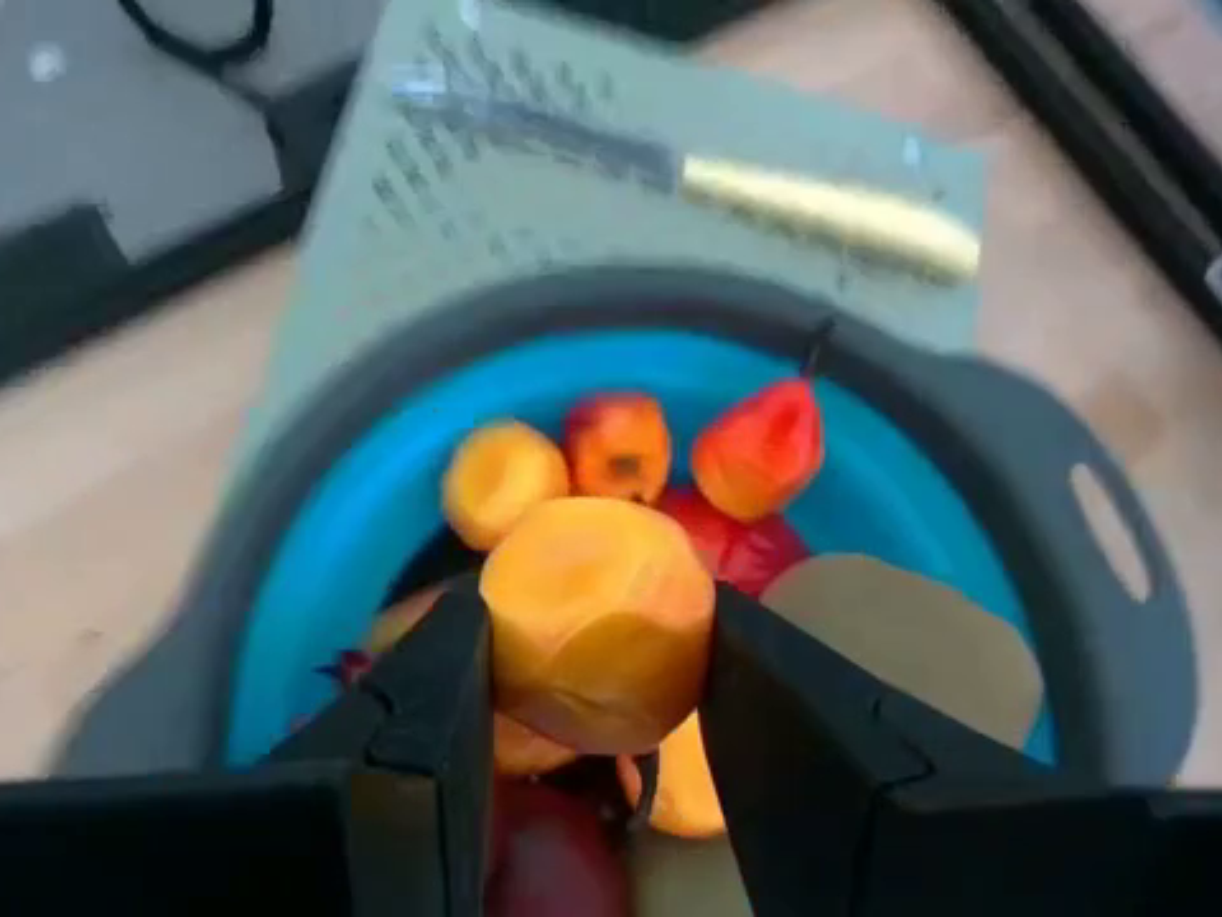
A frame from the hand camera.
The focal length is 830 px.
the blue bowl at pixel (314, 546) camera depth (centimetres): 17.7
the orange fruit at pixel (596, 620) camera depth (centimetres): 9.0
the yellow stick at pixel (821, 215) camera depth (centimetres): 28.8
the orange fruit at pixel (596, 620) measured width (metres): 0.025
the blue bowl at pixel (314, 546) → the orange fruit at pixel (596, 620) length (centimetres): 10.2
